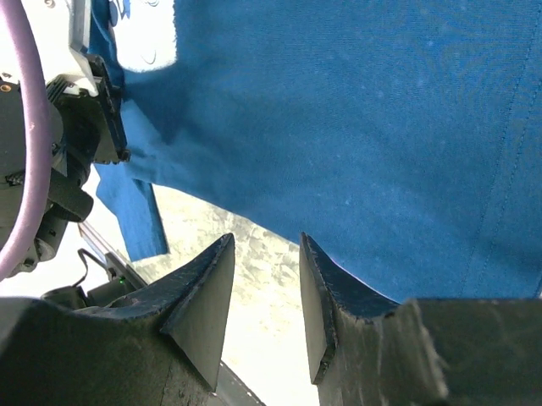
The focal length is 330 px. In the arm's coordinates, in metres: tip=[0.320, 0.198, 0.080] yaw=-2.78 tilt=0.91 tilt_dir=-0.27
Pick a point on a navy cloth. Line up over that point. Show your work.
Navy cloth: pixel (371, 126)
Going straight down, the gripper lands at: (351, 203)
Gap right in the image ~ 0.008 m
Gap up in the image ~ 0.045 m
Image right, in the arm's axes = (cos(yaw), sin(yaw)) = (cos(-2.78), sin(-2.78)) = (-0.935, -0.354)
Image up, in the arm's axes = (-sin(yaw), cos(yaw)) = (0.354, -0.935)
Move = gap right * image right + gap up * image up = 0.008 * (-0.935, -0.354) + 0.045 * (0.354, -0.935) = (0.008, -0.045) m
Target = tip + move = (0.320, 0.198) + (0.008, -0.045) = (0.328, 0.153) m
Distance to move = sqrt(0.008**2 + (-0.045)**2) = 0.046 m
Lined up to begin with (within 0.02 m)? 0.046 >= 0.02, so no
